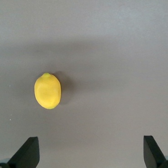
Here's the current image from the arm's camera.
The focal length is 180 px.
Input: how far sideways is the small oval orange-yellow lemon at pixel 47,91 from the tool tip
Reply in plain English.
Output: 0.116 m left or so.
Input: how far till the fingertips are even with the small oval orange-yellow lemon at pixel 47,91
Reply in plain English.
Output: About 0.256 m.
